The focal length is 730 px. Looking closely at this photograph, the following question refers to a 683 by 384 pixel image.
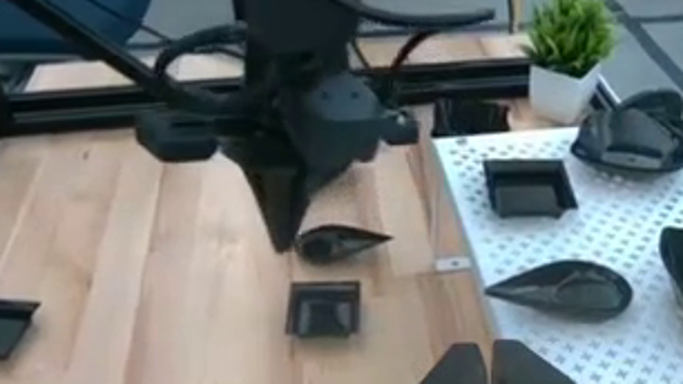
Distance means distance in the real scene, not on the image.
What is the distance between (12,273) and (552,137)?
1.669 ft

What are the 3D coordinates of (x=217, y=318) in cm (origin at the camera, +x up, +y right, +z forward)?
(-11.1, -10.7, 64.3)

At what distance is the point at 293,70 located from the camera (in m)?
0.439

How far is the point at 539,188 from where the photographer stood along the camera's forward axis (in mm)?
529

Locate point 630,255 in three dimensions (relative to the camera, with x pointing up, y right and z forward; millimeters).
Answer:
(-43, 196, 472)

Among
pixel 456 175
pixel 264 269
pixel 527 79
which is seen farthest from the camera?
pixel 527 79

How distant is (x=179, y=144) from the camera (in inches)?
16.83

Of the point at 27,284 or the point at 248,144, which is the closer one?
the point at 248,144

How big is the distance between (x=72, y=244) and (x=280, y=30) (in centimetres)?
44.9

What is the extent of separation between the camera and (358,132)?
42.0cm

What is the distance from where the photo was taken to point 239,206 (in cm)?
77.1

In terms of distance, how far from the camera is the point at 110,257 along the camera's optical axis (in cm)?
71.7

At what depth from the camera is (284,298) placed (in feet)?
2.159

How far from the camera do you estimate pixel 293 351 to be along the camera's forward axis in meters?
0.605

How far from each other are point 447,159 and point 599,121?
0.406 ft

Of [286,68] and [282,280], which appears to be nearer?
[286,68]

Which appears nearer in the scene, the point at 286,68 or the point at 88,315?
the point at 286,68

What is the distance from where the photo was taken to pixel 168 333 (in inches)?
24.89

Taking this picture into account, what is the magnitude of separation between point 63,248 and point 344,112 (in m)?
0.425

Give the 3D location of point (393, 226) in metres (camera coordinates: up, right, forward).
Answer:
(-0.035, 0.054, 0.729)

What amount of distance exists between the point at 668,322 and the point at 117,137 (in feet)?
2.213

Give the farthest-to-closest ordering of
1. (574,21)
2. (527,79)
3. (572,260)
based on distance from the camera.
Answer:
1. (527,79)
2. (574,21)
3. (572,260)

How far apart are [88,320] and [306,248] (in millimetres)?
202
